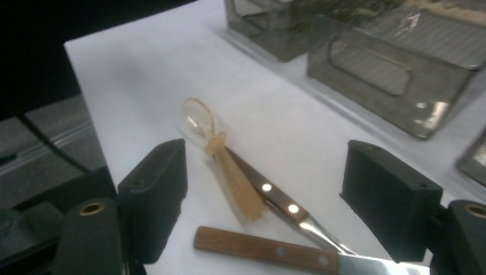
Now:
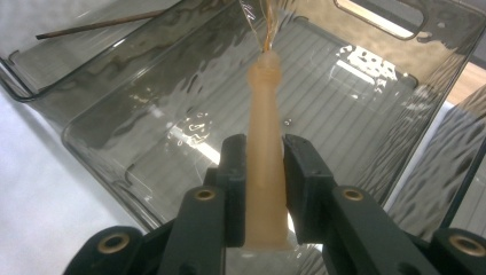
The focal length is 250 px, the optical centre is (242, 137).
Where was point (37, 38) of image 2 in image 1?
[243, 16]
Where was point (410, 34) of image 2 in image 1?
out of view
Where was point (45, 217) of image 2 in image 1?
[258, 87]
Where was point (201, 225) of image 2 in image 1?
on the gripper
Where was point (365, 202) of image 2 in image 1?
on the gripper
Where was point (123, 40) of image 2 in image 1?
out of view
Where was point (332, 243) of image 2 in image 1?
on the gripper
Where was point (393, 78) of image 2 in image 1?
out of view
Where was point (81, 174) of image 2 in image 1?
[278, 72]
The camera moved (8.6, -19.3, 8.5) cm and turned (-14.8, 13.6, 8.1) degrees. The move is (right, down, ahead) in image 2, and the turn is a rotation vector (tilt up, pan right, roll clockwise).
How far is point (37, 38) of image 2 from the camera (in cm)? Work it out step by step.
Match in image 1: (243, 16)
Lens distortion: small
Without the rotation = (243, 16) rotated by (14.8, -13.6, -8.1) degrees = (150, -79)
Shift in y = -79 - 38 = -117 px
Pixels from centre = -79 - 137 = -216 px
Depth = (focal length * move down - pixels from centre * move ahead) / shift = (250 * (-19.3) - (-216) * 8.5) / (-117) = (-4825 - (-1836)) / (-117) = -2989 / (-117) = 25.5 cm
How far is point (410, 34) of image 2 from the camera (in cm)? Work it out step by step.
Match in image 1: out of view, so can't triangulate
Depth by eye: about 22.5 cm
